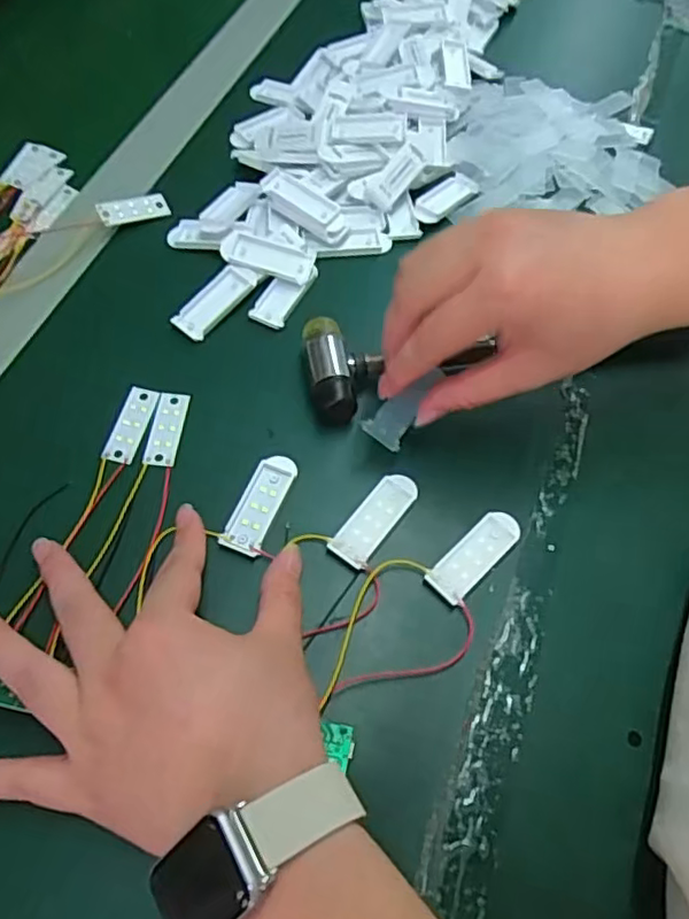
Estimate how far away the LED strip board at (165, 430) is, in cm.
36.4
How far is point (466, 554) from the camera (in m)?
0.33
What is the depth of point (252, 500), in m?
0.34
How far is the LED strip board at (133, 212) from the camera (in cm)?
43.7
